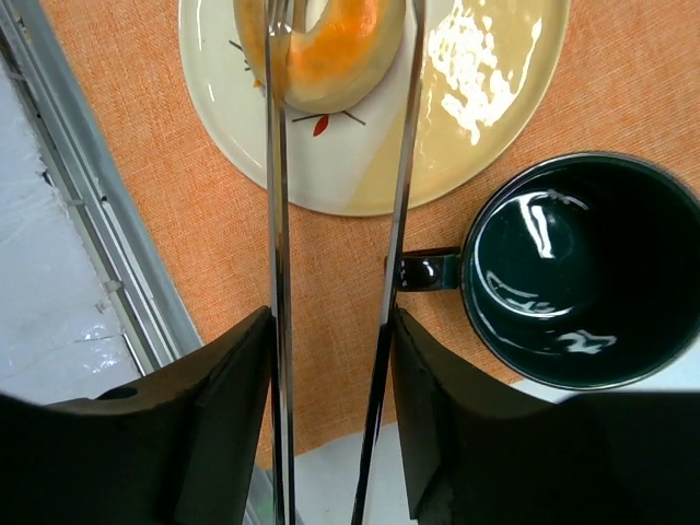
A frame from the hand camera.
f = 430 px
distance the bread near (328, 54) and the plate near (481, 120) 8.8cm.
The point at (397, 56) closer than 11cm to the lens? No.
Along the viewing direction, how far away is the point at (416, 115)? 22.9cm.
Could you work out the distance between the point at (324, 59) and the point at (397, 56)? 5.6cm.
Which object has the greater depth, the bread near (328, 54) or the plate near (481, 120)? The plate.
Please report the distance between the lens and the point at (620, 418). 3.3cm.
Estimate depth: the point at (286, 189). 25.0cm.
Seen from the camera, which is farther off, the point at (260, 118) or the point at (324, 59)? The point at (260, 118).
